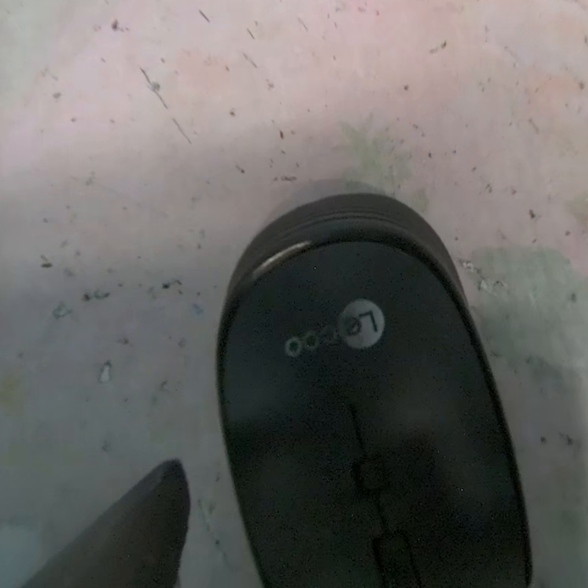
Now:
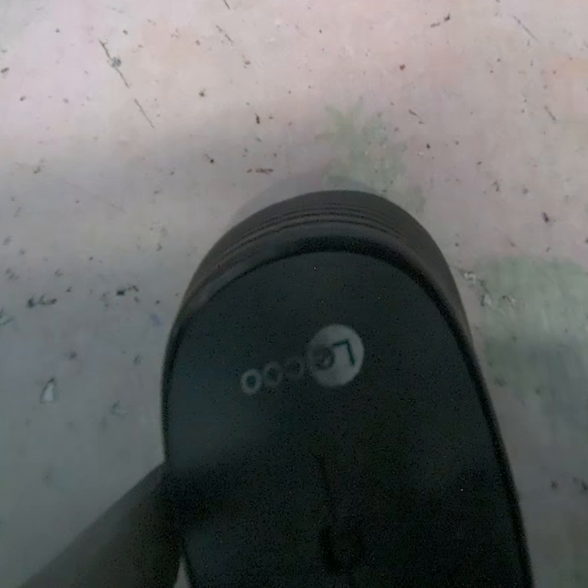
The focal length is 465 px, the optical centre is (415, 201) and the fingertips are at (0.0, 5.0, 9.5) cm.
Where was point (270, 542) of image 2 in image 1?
[309, 477]
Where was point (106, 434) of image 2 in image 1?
[157, 408]
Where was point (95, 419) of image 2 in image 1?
[147, 395]
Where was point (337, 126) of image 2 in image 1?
[351, 139]
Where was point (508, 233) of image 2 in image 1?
[499, 228]
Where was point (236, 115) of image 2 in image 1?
[263, 131]
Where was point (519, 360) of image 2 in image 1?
[512, 334]
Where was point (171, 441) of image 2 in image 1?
[228, 397]
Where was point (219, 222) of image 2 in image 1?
[251, 224]
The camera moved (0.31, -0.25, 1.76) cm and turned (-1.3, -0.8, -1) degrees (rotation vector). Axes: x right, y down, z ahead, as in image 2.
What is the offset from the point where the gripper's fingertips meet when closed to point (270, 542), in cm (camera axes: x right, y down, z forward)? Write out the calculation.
Same point in image 1: (309, 477)
Lens distortion: small
With the camera's turn undone = (309, 477) rotated by (1.3, 0.8, 1) degrees = (313, 460)
Parallax in y = 460 - 542 = -82 px
Pixels from centre = 460 - 201 = 259 px
Depth = (focal length × move down - pixels from centre × move ahead) / parallax = (465 × (-0.25) - 259 × 1.76) / (-82) = (-116.25 - 455.84) / (-82) = -572.09 / (-82) = 7.0 cm
Right of the camera ≈ -2.2 cm
Down from the camera ≈ 4.8 cm
Offset = (right, down, depth) - fingertips = (-2.2, 4.8, 7.0) - (0.0, 5.0, 9.5) = (-2.2, -0.2, -2.5) cm
If I closed now, would that point be between the fingertips? maybe
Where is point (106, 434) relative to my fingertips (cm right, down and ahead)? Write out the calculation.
Same point in image 1: (157, 408)
Lens distortion: small
With the camera's turn undone = (157, 408) rotated by (1.3, 0.8, 1) degrees = (164, 390)
Parallax in x = 164 - 106 = 58 px
Pixels from centre = 164 - 415 = -251 px
Depth = (focal length × move right - pixels from centre × move ahead) / parallax = (465 × 0.31 - (-251) × 1.76) / 58 = (144.15 - (-441.76)) / 58 = 585.91 / 58 = 10.1 cm
Right of the camera ≈ -6.7 cm
Down from the camera ≈ 4.7 cm
Offset = (right, down, depth) - fingertips = (-6.7, 4.7, 10.1) - (0.0, 5.0, 9.5) = (-6.7, -0.3, 0.6) cm
If I closed now, would that point be between the fingertips? no
